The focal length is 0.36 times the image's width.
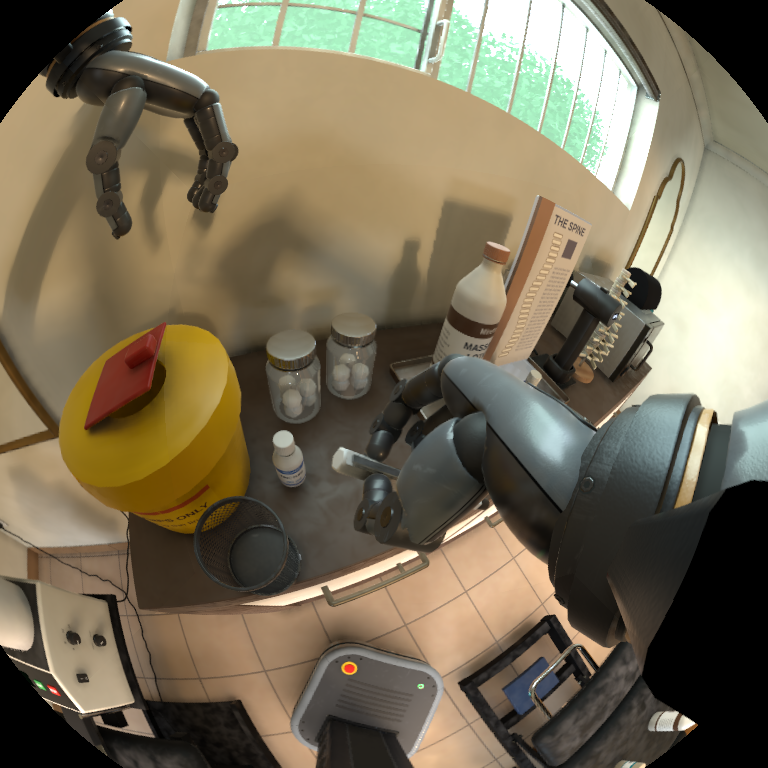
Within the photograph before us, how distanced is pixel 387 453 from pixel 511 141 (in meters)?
0.607

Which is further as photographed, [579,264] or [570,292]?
[579,264]

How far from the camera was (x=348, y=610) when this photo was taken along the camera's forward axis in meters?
0.850

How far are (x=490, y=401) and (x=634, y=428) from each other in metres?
0.048

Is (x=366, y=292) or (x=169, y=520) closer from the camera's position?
(x=169, y=520)

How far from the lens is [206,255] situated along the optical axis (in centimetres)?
32.4

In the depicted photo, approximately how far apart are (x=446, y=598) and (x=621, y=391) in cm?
103.3

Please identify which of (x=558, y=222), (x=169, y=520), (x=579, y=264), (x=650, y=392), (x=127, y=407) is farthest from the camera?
(x=650, y=392)

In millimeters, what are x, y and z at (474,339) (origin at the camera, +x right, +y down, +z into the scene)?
(126, -62, 373)

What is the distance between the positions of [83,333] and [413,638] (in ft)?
4.496

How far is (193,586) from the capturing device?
0.649ft

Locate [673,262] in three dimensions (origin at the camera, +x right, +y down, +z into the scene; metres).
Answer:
(2.161, -0.907, 1.128)

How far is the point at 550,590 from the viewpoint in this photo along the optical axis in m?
0.938

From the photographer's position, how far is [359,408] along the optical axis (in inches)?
16.52

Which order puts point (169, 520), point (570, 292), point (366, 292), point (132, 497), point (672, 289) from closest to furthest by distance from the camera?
point (132, 497), point (169, 520), point (366, 292), point (570, 292), point (672, 289)

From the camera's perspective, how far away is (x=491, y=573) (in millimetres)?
1016

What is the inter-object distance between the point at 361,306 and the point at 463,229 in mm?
261

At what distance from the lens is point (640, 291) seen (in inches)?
21.45

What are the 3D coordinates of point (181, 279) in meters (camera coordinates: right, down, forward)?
(-0.308, -0.159, 0.327)

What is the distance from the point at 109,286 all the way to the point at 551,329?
1050mm

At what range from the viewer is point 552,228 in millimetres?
318

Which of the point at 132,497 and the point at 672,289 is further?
the point at 672,289

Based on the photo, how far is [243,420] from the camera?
36.8cm
